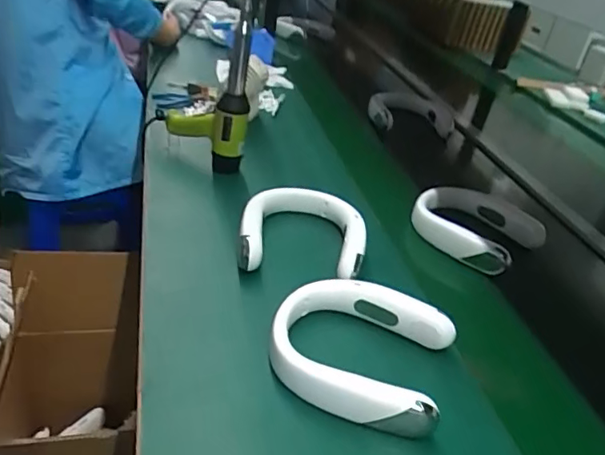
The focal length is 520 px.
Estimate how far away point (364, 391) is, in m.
0.595
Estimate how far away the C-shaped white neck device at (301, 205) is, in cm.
78.6
